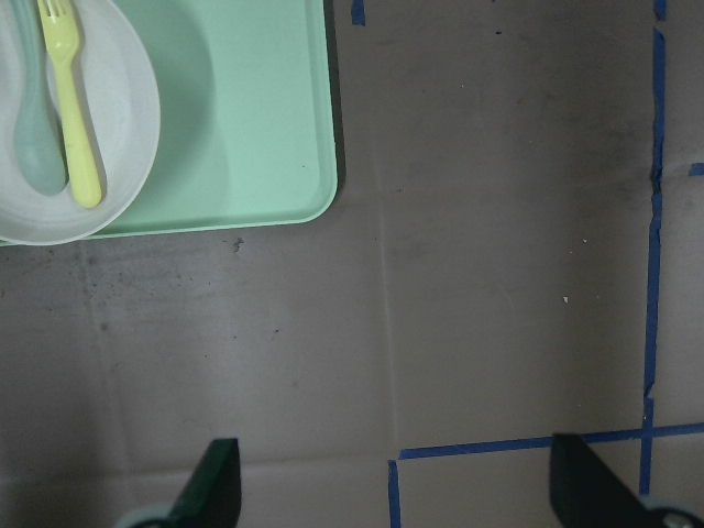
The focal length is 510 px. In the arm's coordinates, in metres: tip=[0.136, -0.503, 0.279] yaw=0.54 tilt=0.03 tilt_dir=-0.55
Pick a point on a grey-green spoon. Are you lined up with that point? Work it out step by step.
Grey-green spoon: pixel (37, 147)
Spot straight below the gripper: (365, 288)
Gap right in the image ≈ -0.261 m
Gap up in the image ≈ 0.124 m
Image right, in the arm's axes = (cos(yaw), sin(yaw)) = (cos(0.54), sin(0.54)) = (0.858, 0.514)
Image up, in the arm's axes = (-sin(yaw), cos(yaw)) = (-0.514, 0.858)
Move = gap right × image right + gap up × image up = -0.261 × (0.858, 0.514) + 0.124 × (-0.514, 0.858) = (-0.288, -0.028) m
New position = tip + move = (0.136, -0.503) + (-0.288, -0.028) = (-0.152, -0.531) m
Length of the move = √((-0.288)² + (-0.028)²) = 0.289 m
Lined up (within 0.02 m)? 0.289 ≥ 0.02, so no
